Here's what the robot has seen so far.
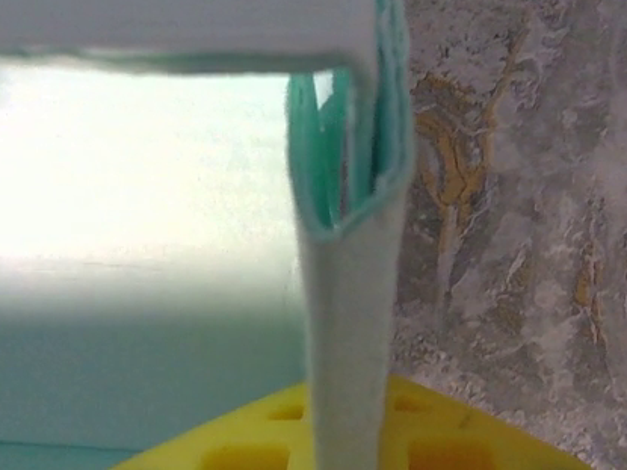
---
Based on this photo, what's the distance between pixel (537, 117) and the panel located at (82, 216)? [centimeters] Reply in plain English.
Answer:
The distance is about 10.1 cm.
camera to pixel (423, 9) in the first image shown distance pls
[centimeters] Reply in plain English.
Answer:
The depth is 13.2 cm.
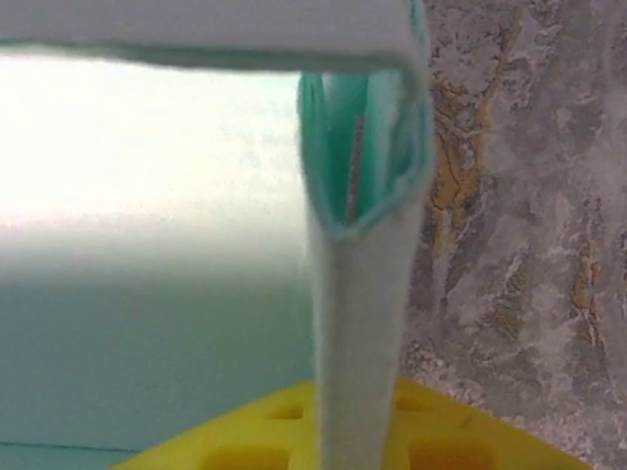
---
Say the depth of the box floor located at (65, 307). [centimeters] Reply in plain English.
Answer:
About 12.0 cm from the camera.
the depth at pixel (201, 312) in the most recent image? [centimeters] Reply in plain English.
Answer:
About 12.0 cm from the camera.
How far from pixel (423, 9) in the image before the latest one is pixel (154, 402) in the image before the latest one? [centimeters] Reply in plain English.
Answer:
My estimate is 10.4 cm.
